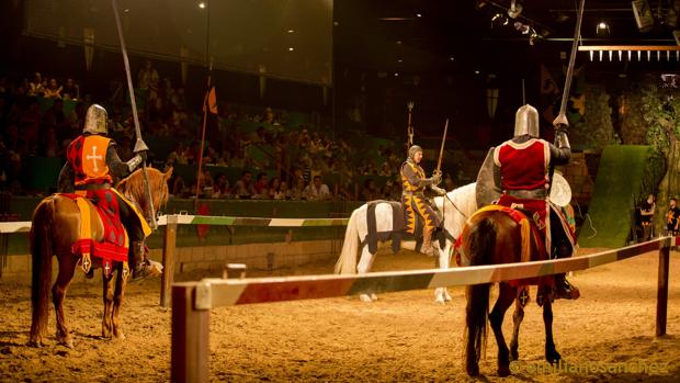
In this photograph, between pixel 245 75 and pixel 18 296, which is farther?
pixel 245 75

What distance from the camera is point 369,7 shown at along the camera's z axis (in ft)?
63.5

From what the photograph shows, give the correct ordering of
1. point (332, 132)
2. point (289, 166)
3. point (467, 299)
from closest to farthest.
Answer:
point (467, 299) < point (289, 166) < point (332, 132)

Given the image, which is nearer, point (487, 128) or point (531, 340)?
point (531, 340)

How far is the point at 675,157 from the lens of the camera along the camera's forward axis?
21.9m

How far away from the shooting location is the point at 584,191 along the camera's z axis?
23.4 meters

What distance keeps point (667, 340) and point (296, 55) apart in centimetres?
1399

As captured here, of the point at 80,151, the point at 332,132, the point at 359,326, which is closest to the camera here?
the point at 80,151

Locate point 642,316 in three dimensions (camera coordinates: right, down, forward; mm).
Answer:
(3373, 1396, 8445)

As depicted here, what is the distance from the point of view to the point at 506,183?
594 cm

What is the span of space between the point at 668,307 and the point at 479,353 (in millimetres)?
4971

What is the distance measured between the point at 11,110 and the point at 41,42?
308 cm

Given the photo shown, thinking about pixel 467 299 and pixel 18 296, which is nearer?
pixel 467 299

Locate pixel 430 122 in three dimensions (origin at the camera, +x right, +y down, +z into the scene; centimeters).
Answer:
(321, -245, 2686)

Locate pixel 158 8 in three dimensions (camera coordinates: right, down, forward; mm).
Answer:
(-3963, -3999, 16516)

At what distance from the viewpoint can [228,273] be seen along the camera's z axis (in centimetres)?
290

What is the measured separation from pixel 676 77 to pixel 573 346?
18071 millimetres

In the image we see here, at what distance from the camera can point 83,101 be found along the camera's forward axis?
13.9 m

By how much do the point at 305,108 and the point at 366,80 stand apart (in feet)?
14.5

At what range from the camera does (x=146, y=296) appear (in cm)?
942

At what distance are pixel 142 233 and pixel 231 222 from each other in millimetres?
2258

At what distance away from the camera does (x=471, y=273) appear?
4.02m

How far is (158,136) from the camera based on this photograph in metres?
14.7
